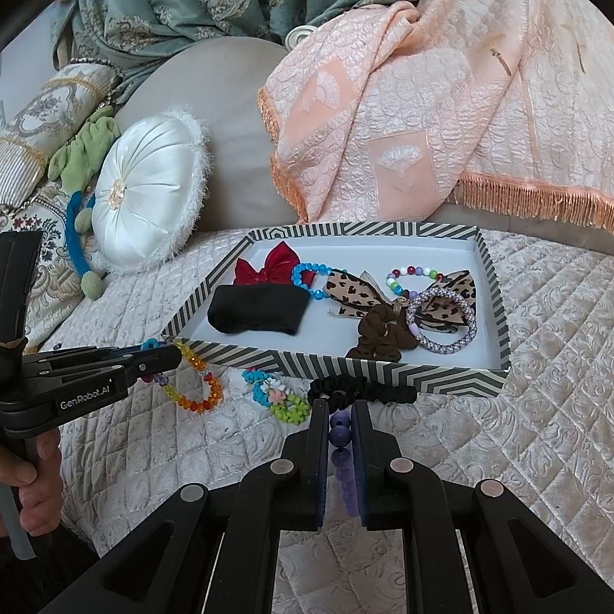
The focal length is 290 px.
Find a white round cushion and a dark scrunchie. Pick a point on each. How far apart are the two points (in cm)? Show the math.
White round cushion: pixel (150, 184), depth ≈ 42.5 cm
Dark scrunchie: pixel (342, 391), depth ≈ 22.0 cm
Offset in the image plane ≈ 48.9 cm
Depth offset = 42.5 − 22.0 = 20.5 cm
Total distance = √(offset in the image plane² + depth offset²) = √(48.9² + 20.5²) = 53.0 cm
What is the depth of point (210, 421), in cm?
23.2
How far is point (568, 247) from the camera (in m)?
0.333
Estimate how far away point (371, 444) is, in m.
0.085
